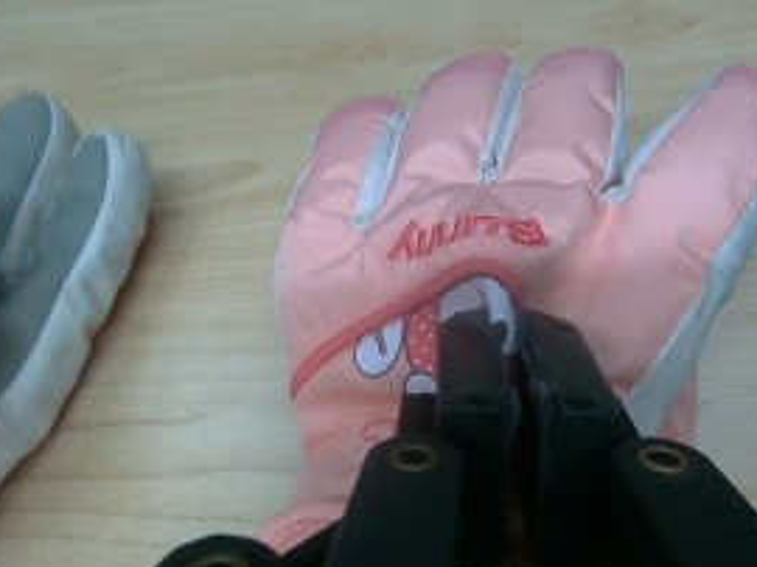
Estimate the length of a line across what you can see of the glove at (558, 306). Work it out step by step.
Actual span ≈ 9.6 cm
Edges: (277, 292), (714, 314)
Apparent span = √((714 − 277)² + (314 − 292)²) = 438 px
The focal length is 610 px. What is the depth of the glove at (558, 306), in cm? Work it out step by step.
Distance from the camera = focal length × actual span ÷ apparent span = 610 × 9.6 ÷ 438 = 13.4 cm
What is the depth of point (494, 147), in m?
0.152
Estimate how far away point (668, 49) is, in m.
0.223
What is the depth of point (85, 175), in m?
0.177
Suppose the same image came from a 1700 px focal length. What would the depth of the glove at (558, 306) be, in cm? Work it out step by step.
Distance from the camera = focal length × actual span ÷ apparent span = 1700 × 9.6 ÷ 438 = 37.3 cm
